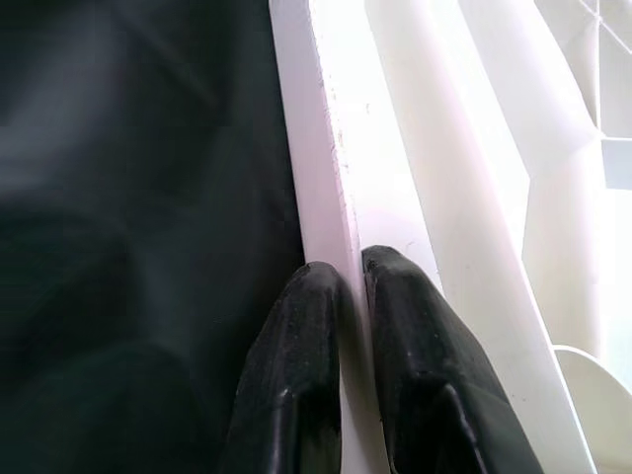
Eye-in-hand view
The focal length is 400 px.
Q1. distance from camera to pixel x=298, y=356?
A1. About 6.3 cm.

Q2. distance from camera to pixel x=540, y=393?
A2. About 9.3 cm.

Q3. distance from camera to pixel x=234, y=439?
A3. About 5.6 cm.

